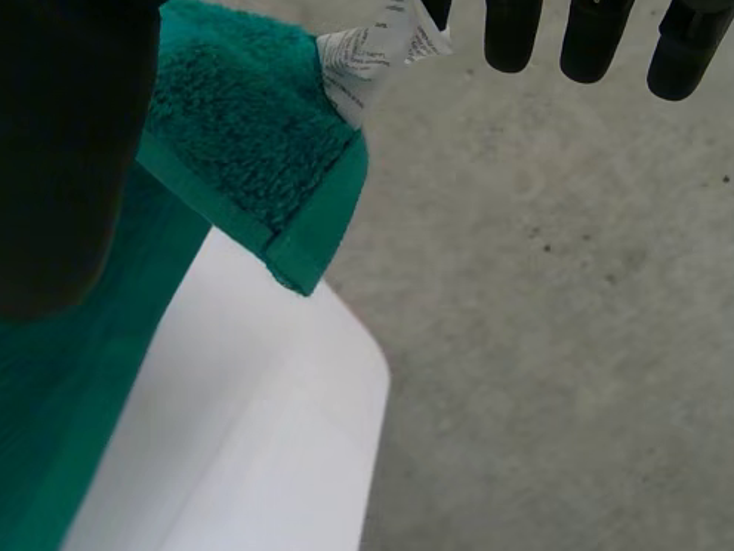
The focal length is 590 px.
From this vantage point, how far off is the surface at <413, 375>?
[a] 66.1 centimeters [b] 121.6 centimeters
[a]
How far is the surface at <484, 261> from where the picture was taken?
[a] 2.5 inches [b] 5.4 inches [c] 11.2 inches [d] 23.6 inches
[d]
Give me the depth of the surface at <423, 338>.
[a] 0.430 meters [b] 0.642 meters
[b]
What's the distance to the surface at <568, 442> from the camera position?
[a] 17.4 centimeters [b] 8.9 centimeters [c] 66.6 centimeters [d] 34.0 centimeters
[c]
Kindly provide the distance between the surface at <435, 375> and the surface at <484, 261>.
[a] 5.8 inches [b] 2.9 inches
[a]
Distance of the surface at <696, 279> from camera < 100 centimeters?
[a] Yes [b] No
[a]
